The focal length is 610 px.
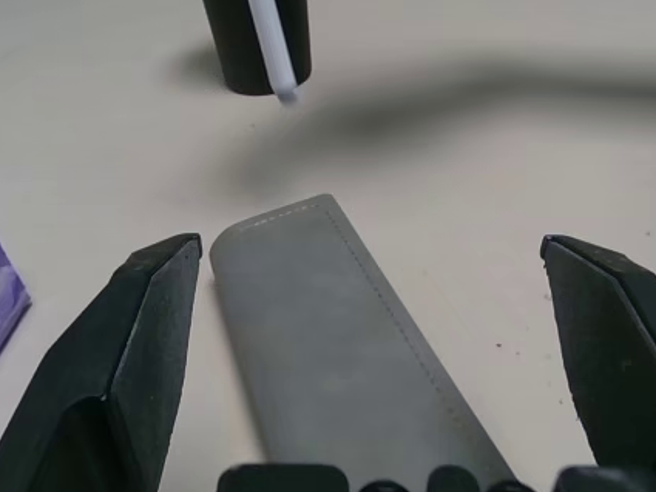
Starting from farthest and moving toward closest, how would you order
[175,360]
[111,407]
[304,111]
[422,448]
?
[304,111] → [422,448] → [175,360] → [111,407]

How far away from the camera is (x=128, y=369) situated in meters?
0.083

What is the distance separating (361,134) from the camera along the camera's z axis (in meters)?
0.351

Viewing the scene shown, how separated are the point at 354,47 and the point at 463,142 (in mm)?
164

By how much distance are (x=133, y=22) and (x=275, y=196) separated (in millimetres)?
347

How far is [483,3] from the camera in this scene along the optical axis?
1.634ft

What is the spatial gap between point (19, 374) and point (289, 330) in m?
0.114

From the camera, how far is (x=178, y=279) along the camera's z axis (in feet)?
0.359

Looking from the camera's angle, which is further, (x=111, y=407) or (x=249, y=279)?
(x=249, y=279)

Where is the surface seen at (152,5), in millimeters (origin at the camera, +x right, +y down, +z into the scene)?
(-178, -243, 596)

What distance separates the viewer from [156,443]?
93mm

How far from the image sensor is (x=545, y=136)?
1.074 feet

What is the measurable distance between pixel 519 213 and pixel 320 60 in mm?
224

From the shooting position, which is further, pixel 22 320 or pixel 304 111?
pixel 304 111

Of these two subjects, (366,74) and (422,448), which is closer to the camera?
(422,448)

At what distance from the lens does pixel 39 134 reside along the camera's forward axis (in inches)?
15.55

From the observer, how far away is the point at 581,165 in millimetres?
303

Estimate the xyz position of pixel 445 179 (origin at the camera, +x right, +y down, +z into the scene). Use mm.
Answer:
(60, -34, 307)

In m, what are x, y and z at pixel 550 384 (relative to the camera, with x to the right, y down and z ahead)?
(0.075, 0.047, 0.206)

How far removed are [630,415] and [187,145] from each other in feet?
1.033

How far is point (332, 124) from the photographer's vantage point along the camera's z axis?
0.364 m

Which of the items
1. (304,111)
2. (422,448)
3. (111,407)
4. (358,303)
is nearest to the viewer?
(111,407)

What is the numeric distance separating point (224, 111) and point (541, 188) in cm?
20.8
